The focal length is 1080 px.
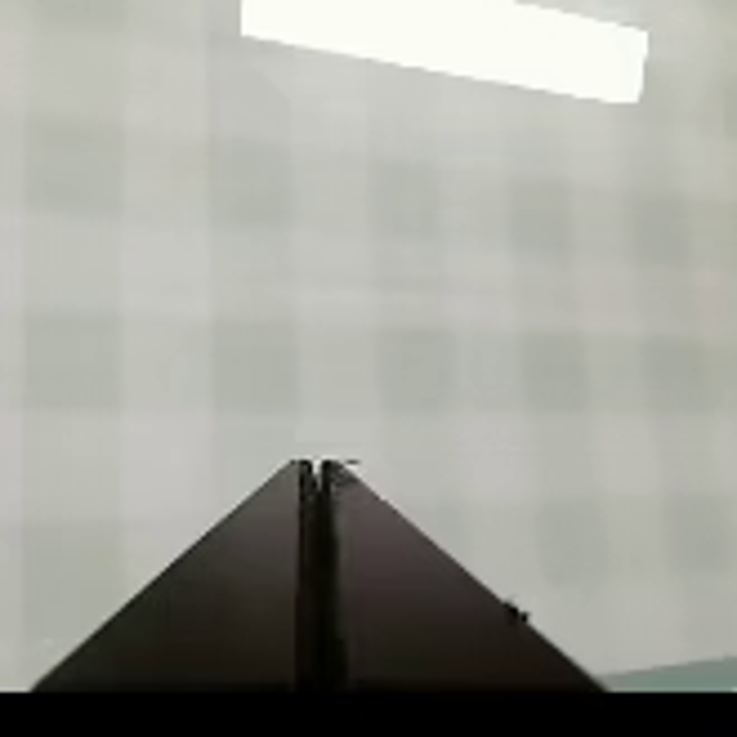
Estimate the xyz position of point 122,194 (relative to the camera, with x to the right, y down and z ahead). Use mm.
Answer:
(-99, -71, 430)

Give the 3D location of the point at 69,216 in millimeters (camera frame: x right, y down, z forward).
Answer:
(-118, -60, 419)

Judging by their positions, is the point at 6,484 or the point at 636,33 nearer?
the point at 6,484

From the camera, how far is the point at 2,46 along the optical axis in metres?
0.414

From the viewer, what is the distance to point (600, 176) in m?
0.547

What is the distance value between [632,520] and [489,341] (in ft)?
0.365

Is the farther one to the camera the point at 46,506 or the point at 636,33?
the point at 636,33

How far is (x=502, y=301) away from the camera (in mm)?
506

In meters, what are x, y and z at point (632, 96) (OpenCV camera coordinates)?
(0.138, -0.143, 0.564)

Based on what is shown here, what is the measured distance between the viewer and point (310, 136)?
1.553 feet

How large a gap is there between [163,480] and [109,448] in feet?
0.080

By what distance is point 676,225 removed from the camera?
1.855 feet

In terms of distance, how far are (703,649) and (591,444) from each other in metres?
0.112

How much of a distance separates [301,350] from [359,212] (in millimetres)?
71

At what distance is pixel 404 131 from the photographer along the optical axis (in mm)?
496

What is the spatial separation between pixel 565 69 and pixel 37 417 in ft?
1.041

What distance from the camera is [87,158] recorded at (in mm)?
425

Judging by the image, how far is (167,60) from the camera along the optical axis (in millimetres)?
445

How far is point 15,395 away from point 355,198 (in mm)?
172

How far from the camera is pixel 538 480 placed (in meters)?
0.499
